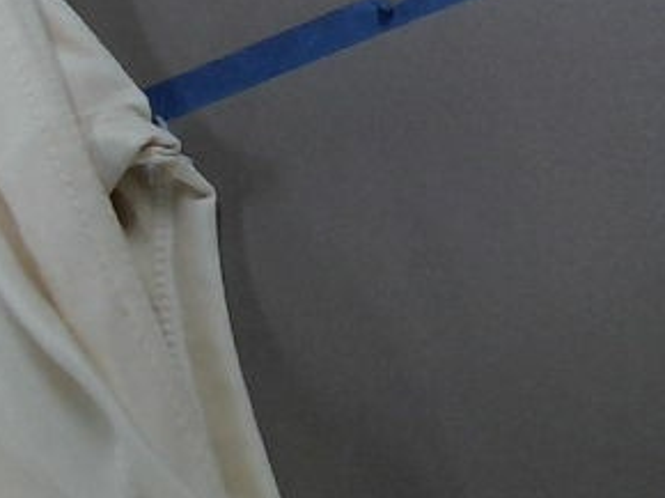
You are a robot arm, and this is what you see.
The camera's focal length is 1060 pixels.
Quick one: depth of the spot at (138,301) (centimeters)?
23.2 cm
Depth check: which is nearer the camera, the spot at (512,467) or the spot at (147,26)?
The spot at (512,467)
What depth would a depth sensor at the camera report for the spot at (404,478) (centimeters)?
21.9 cm
